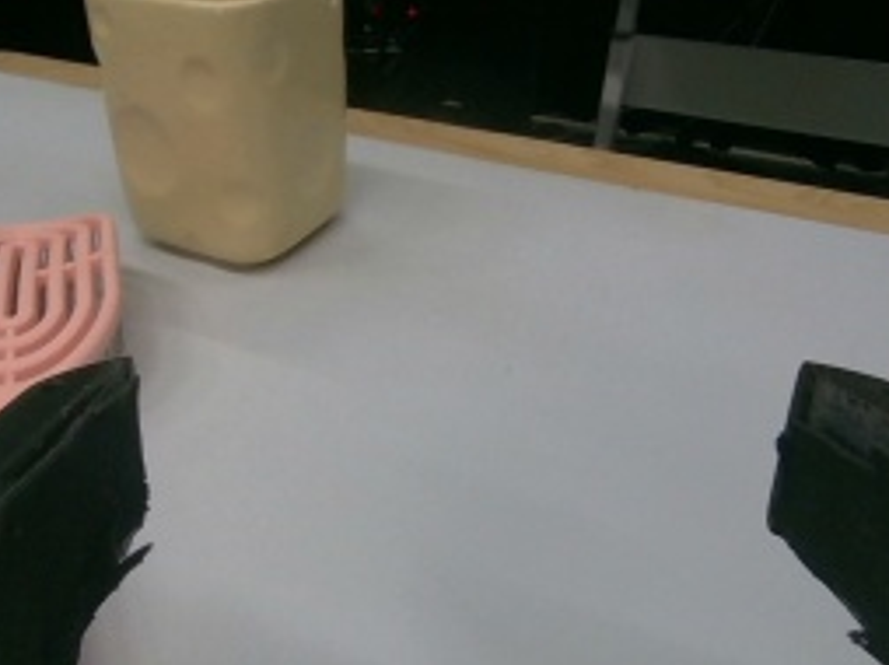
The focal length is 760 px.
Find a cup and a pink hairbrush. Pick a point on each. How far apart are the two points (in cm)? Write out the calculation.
Cup: at (215, 26), depth ≈ 26.6 cm
Pink hairbrush: at (1, 316), depth ≈ 25.0 cm
Gap across the image ≈ 12.3 cm
Depth gap = 26.6 - 25.0 = 1.6 cm
Straight-line distance = √(gap across the image² + depth gap²) = √(12.3² + 1.6²) = 12.4 cm
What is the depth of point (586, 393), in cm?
26.8
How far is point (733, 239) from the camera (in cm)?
35.6
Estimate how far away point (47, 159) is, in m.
0.432
